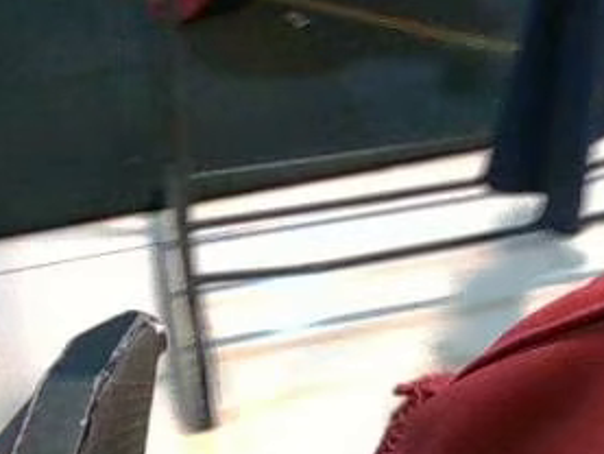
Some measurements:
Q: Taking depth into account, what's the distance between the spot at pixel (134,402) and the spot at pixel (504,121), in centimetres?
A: It comes to 107.4 centimetres.
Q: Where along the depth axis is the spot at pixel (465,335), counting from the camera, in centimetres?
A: The camera is 124.4 centimetres from the spot at pixel (465,335).
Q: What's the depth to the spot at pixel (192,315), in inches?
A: The depth is 43.6 inches.
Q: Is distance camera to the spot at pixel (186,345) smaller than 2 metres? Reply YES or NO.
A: YES
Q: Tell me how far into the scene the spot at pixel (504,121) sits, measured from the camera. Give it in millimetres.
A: That's 1126 millimetres.
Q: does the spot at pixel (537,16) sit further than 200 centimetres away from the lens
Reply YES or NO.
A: NO
